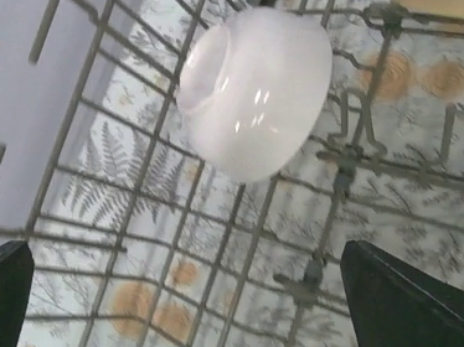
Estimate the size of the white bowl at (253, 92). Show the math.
Physical size: about 10.0 cm
Edge pixels: (215, 168), (286, 13)
Size in the image = sqrt((286 - 215)^2 + (168 - 13)^2) = 170 px
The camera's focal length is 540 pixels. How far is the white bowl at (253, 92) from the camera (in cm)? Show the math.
Distance = focal length * physical size / size in the image = 540 * 10.0 / 170 = 31.8 cm
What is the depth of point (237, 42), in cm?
30.3
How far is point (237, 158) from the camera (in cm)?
31.2
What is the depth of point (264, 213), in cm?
39.8
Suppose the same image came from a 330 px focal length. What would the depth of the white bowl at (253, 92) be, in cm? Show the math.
Distance = focal length * physical size / size in the image = 330 * 10.0 / 170 = 19.4 cm
